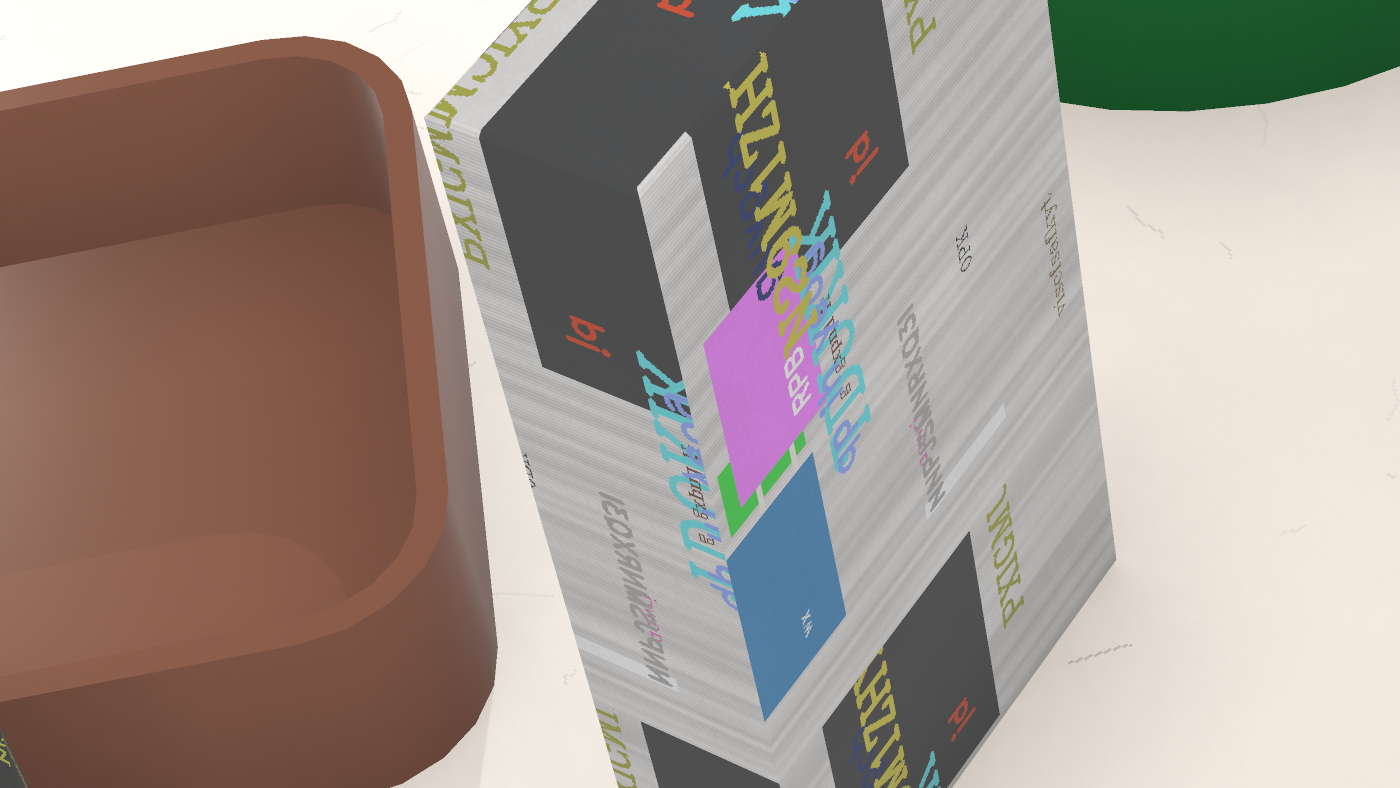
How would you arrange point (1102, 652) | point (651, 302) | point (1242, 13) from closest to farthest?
point (651, 302)
point (1102, 652)
point (1242, 13)

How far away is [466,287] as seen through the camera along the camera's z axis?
71.3 cm

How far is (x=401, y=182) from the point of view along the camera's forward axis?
0.675 metres

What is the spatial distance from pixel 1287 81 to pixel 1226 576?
0.111 m

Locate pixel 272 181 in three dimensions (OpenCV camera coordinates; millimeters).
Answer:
(-79, -39, 724)

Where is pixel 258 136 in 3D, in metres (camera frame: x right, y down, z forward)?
(-0.080, -0.047, 0.715)

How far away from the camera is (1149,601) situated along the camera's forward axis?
25.22 inches

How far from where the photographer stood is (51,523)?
68.6cm

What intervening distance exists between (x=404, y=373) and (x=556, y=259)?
200mm

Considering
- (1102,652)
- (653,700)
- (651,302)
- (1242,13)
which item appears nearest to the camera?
(651,302)

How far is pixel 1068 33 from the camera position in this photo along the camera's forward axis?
2.316 ft

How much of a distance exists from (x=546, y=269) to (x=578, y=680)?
0.158 meters

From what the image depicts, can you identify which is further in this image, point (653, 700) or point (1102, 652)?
point (1102, 652)

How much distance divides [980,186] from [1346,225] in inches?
5.97

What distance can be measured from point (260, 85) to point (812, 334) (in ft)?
0.678

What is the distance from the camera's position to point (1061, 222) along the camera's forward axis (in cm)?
58.4

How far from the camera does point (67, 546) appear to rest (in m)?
0.682

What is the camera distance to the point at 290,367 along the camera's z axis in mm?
702

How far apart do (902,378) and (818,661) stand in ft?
0.141

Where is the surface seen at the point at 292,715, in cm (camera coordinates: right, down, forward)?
(-6.4, 5.1, 62.2)

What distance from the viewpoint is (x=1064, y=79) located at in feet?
2.349

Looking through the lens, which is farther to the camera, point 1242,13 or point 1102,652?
point 1242,13

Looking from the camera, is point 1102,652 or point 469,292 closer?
point 1102,652
